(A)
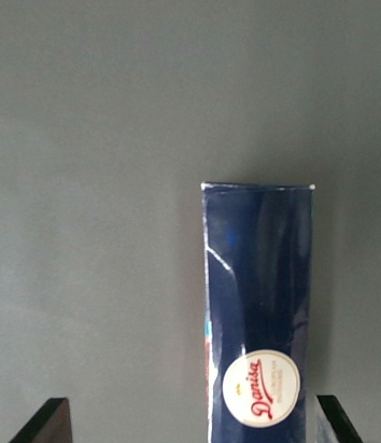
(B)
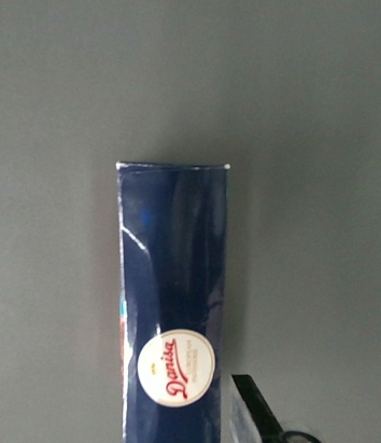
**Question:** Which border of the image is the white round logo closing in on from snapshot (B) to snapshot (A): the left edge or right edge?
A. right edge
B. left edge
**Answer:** A

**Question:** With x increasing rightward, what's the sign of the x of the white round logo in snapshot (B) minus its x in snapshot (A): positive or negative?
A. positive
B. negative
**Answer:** B

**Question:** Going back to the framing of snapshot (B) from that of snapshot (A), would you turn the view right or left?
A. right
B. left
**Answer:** A

